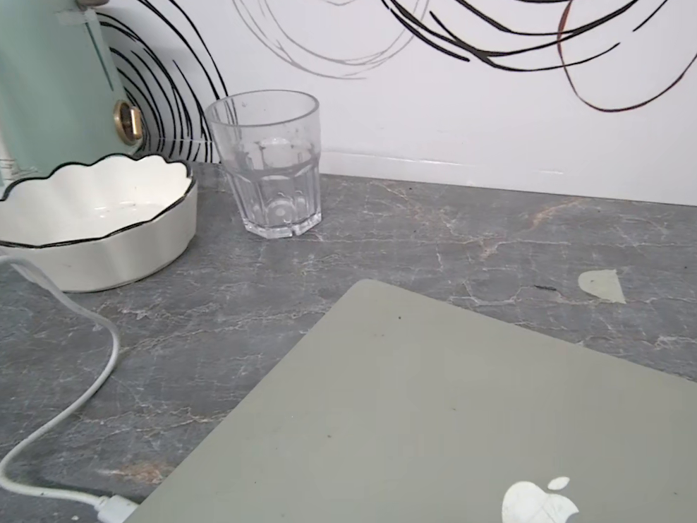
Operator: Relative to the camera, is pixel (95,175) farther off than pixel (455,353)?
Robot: Yes
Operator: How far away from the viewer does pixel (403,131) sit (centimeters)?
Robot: 50.3
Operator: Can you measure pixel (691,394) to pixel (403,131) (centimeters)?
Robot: 36.4
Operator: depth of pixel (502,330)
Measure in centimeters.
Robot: 27.0
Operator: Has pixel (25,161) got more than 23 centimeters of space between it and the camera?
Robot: Yes
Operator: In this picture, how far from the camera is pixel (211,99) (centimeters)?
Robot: 56.8
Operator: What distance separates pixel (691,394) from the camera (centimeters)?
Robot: 21.4
